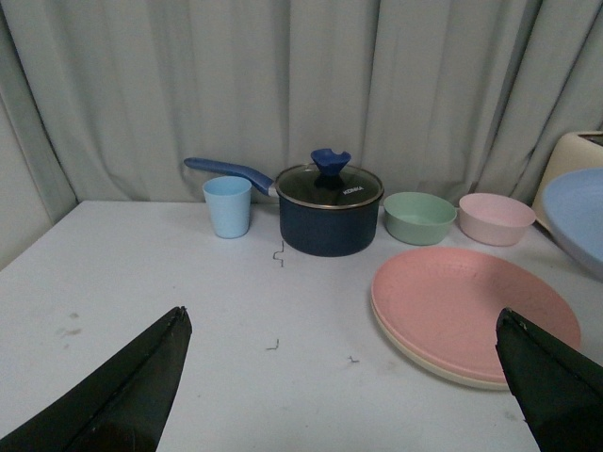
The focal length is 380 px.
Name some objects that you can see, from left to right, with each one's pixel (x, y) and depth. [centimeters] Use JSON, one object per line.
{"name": "light blue cup", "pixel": [228, 199], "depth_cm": 57.0}
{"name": "dark blue saucepan", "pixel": [329, 207], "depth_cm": 52.3}
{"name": "green bowl", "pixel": [411, 217], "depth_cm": 67.6}
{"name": "pink plate", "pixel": [441, 307], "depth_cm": 46.9}
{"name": "pink bowl", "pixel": [494, 219], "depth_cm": 67.6}
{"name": "cream toaster", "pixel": [573, 151], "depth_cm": 58.5}

